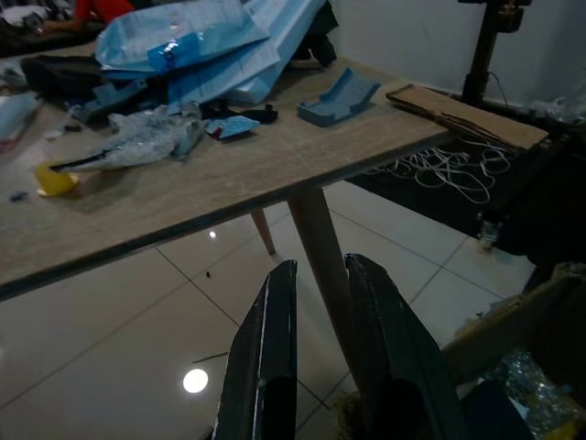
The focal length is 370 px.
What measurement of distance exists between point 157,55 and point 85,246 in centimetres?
24.3

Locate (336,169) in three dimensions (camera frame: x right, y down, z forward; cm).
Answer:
(3.3, -3.4, 27.8)

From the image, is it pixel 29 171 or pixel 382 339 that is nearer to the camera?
pixel 382 339

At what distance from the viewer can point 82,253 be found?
22.5cm

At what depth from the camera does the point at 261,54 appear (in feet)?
1.269

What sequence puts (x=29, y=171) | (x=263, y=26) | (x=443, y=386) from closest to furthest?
(x=443, y=386)
(x=29, y=171)
(x=263, y=26)

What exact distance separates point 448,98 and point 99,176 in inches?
12.90

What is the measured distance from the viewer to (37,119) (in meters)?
0.430

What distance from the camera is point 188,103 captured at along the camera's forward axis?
35.5cm

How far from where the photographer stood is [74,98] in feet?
1.392

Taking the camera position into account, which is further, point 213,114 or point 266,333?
point 213,114

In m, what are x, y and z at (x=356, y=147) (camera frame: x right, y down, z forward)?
(0.052, -0.055, 0.303)

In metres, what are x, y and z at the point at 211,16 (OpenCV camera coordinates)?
(-0.083, -0.206, 0.390)

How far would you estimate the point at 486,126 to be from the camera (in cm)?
32.0

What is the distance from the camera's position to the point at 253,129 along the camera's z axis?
0.333m

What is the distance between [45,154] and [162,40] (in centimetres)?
16.7

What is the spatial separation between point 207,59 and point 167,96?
61 mm

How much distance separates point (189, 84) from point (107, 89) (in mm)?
82

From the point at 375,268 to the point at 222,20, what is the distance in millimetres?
376

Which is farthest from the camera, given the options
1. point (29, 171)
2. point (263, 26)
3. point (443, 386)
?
point (263, 26)

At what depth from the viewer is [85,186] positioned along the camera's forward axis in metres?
0.287

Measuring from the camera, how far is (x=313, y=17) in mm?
412

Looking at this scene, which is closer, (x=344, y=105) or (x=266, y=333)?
(x=266, y=333)
